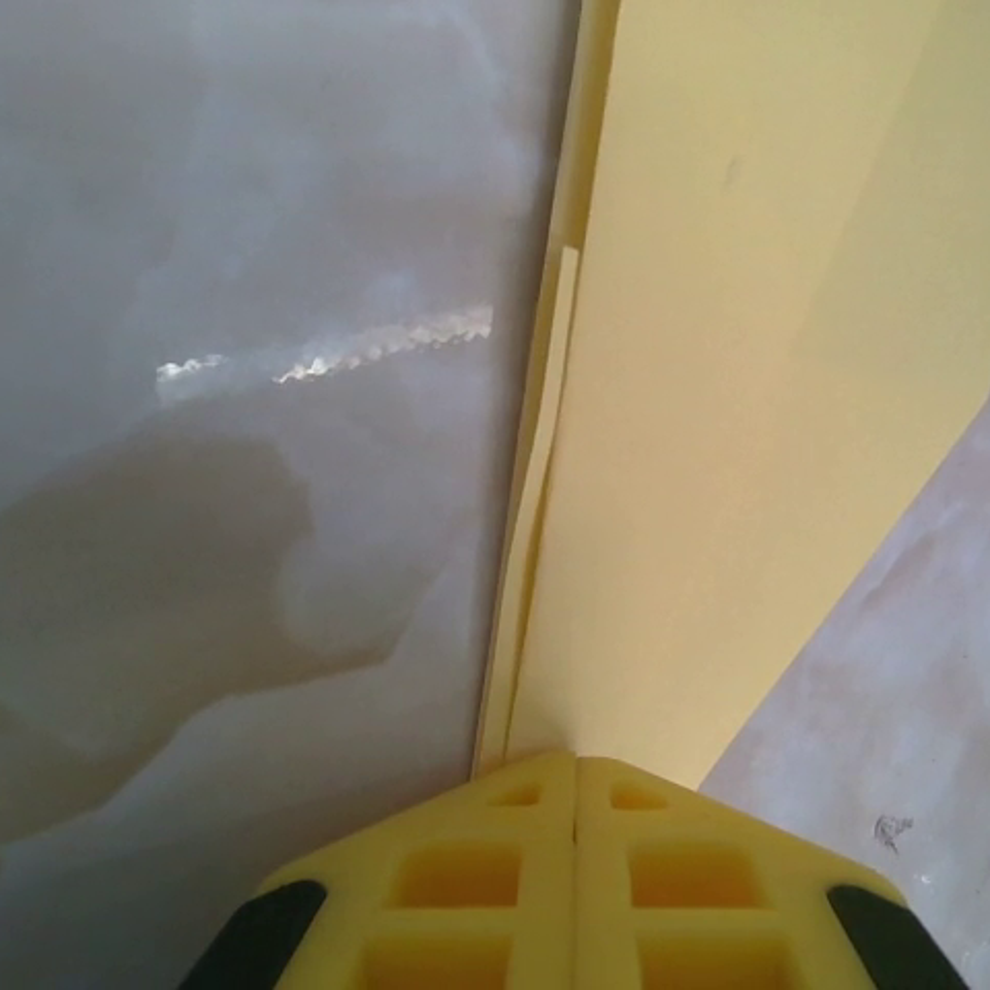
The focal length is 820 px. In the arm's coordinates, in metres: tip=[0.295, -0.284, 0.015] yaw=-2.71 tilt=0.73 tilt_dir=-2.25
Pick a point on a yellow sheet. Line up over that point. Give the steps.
Yellow sheet: pixel (793, 232)
Spot straight below the gripper: (562, 788)
Offset right in the picture ~ 0.036 m
Offset up in the picture ~ 0.067 m
Picture right, in the arm's axes = (cos(yaw), sin(yaw)) = (cos(-2.71), sin(-2.71)) = (-0.908, -0.418)
Picture up, in the arm's axes = (-sin(yaw), cos(yaw)) = (0.418, -0.908)
Move = offset right * picture right + offset up * picture up = 0.036 * (-0.908, -0.418) + 0.067 * (0.418, -0.908) = (-0.005, -0.076) m
Goal = tip + move = (0.295, -0.284) + (-0.005, -0.076) = (0.290, -0.360) m
Distance to move = sqrt((-0.005)**2 + (-0.076)**2) = 0.076 m
Already lined up (within 0.02 m)? 0.076 >= 0.02, so no
